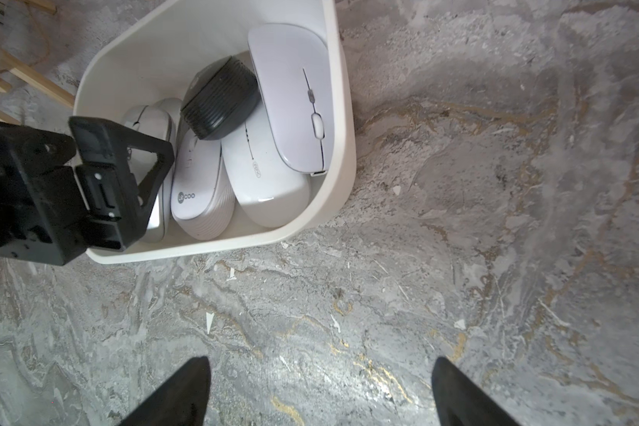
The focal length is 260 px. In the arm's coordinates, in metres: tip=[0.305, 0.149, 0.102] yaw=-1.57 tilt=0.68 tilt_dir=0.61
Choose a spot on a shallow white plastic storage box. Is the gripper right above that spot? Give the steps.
Shallow white plastic storage box: at (143, 69)
Going straight down, the gripper lands at: (378, 312)
Offset right in the image ≈ -0.187 m
Offset up in the image ≈ 0.182 m
Image right, in the arm's axes = (cos(yaw), sin(yaw)) = (cos(-1.57), sin(-1.57)) = (0.001, -1.000)
Image up, in the arm's axes = (-sin(yaw), cos(yaw)) = (1.000, 0.001)
Move = offset right * image right + offset up * image up = -0.187 * (0.001, -1.000) + 0.182 * (1.000, 0.001) = (0.182, 0.187) m
Target = tip + move = (0.305, 0.149) + (0.182, 0.187) = (0.487, 0.336) m
Distance to move = sqrt(0.182^2 + 0.187^2) = 0.261 m
Lined up (within 0.02 m)? 0.261 >= 0.02, so no
